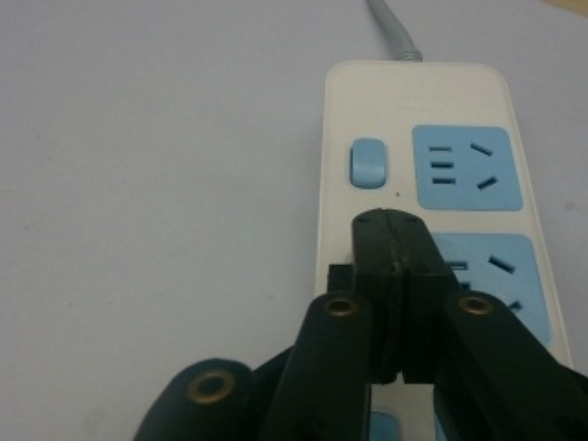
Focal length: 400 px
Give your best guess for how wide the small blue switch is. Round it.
0.01 metres
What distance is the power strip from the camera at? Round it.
0.14 metres
